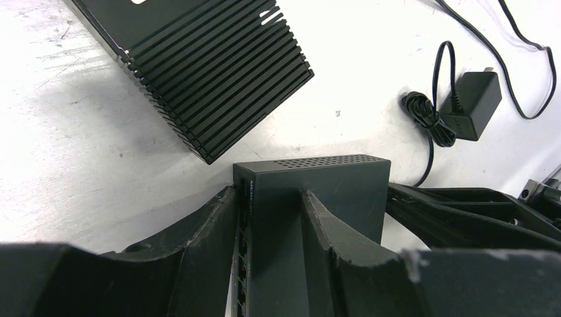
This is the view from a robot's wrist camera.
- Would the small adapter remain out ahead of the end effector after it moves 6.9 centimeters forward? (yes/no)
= Yes
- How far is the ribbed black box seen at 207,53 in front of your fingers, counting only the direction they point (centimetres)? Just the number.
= 2.1
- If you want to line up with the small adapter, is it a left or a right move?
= right
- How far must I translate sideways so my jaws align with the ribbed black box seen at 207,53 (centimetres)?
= 2.3 left
